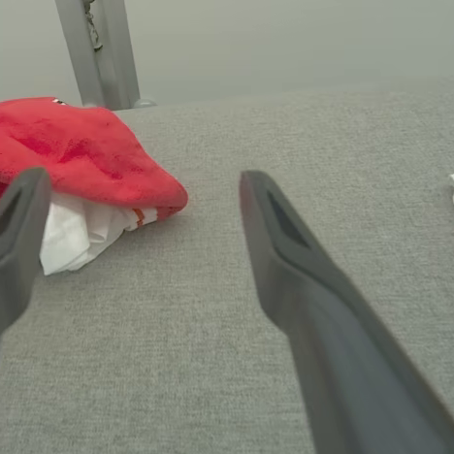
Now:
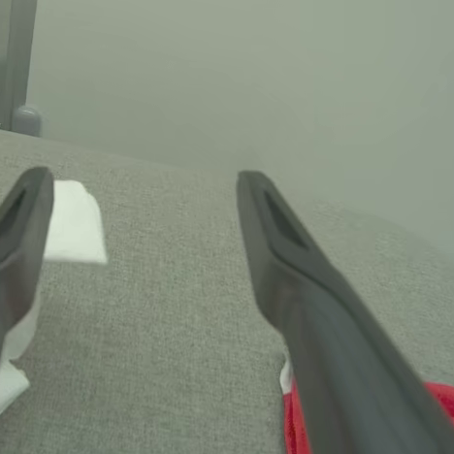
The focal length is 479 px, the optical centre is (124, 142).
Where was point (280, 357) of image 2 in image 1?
[448, 188]
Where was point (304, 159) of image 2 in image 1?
[423, 62]
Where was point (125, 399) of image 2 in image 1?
[320, 241]
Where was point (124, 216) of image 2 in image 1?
[267, 129]
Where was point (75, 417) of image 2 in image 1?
hidden
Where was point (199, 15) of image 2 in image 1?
out of view
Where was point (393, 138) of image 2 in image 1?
out of view
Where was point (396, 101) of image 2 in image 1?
out of view
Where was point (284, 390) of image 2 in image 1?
out of view
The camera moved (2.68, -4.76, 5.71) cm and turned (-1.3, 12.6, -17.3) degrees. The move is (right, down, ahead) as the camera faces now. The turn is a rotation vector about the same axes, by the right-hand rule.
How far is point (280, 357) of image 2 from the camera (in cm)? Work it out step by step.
Same point in image 1: (448, 188)
Lens distortion: small
Without the rotation = (448, 188) rotated by (1.3, -12.6, 17.3) degrees = (290, 242)
Shift in y = 242 - 357 = -115 px
Pixels from centre = 242 - 142 = 100 px
Depth = (focal length * move down - pixels from centre * move ahead) / shift = (479 * (-4.76) - 100 * 5.71) / (-115) = (-2280.04 - 571) / (-115) = -2851.04 / (-115) = 24.8 cm
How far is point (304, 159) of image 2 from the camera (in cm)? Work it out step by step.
Same point in image 1: (423, 62)
Lens distortion: small
Without the rotation = (423, 62) rotated by (1.3, -12.6, 17.3) degrees = (304, 128)
Shift in y = 128 - 159 = -31 px
Pixels from centre = 128 - 142 = -14 px
Depth = (focal length * move down - pixels from centre * move ahead) / shift = (479 * (-4.76) - (-14) * 5.71) / (-31) = (-2280.04 - (-79.94)) / (-31) = -2200.1 / (-31) = 71.0 cm
